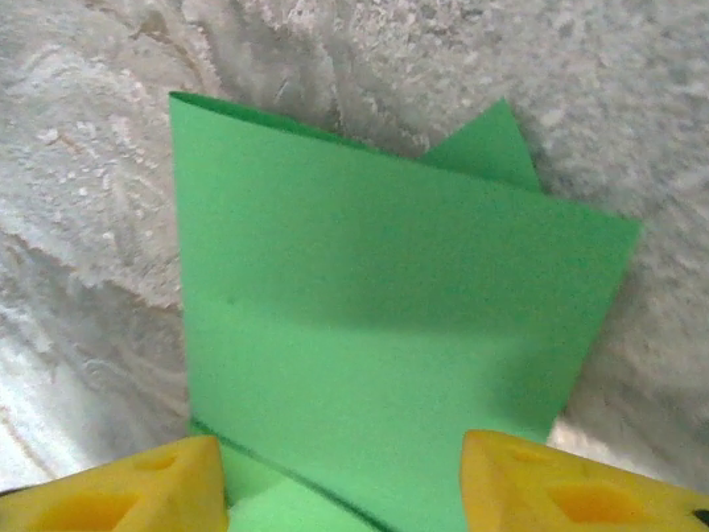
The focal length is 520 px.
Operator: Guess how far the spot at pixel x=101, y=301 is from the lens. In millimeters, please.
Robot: That's 186 millimeters.
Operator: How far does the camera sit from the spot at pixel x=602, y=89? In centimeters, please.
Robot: That's 8.2 centimeters.
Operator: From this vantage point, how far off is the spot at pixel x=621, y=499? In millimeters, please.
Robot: Somewhere near 70 millimeters.
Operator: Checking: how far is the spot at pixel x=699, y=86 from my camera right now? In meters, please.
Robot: Maybe 0.076 meters.
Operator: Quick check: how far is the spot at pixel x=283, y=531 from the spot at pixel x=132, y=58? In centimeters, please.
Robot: It comes to 14.8 centimeters.
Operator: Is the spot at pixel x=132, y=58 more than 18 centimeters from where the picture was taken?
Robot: No.
